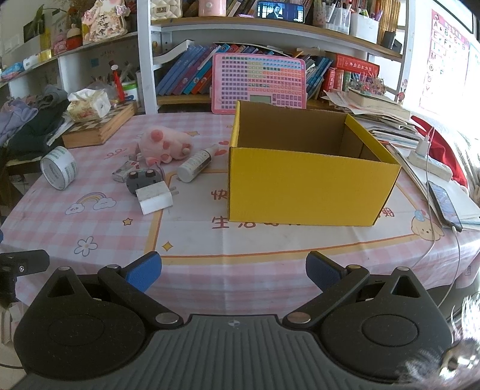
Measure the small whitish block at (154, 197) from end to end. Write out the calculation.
Actual size ≈ 4.9 cm
Edge pixels: (139, 202), (170, 192)
Apparent size = √((170 − 139)² + (202 − 192)²) = 33 px
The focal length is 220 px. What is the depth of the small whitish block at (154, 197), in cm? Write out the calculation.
Distance = focal length × actual size ÷ apparent size = 220 × 4.9 ÷ 33 = 32.7 cm
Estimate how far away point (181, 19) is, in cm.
51.4
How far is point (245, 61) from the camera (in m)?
0.64
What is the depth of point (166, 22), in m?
0.51
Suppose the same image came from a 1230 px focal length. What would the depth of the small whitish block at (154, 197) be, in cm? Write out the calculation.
Distance = focal length × actual size ÷ apparent size = 1230 × 4.9 ÷ 33 = 182.6 cm
